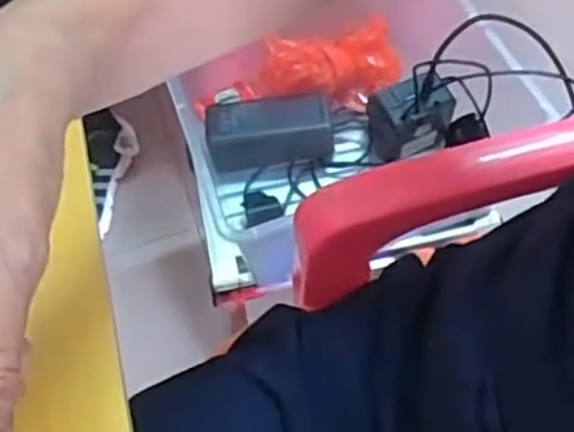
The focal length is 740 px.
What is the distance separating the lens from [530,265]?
0.321 metres

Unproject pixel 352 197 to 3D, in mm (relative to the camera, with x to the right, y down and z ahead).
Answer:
(37, -12, 427)

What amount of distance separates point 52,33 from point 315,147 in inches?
21.85

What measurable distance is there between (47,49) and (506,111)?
52.5 cm

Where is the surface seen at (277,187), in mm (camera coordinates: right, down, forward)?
(-10, -30, 759)

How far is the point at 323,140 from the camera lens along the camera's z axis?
30.38 inches

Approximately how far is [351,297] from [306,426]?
8.8 centimetres

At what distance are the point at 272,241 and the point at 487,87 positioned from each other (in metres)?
0.245

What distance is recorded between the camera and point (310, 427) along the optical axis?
0.421 metres

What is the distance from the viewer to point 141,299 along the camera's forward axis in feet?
3.309

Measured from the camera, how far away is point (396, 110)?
2.314 feet

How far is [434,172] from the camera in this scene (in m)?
0.428

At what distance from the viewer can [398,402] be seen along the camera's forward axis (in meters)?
0.409

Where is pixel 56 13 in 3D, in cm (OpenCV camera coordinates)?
(-7.4, -6.5, 23.3)

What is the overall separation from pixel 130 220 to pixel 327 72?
349mm

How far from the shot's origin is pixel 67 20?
0.771 ft

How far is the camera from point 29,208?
0.206 m
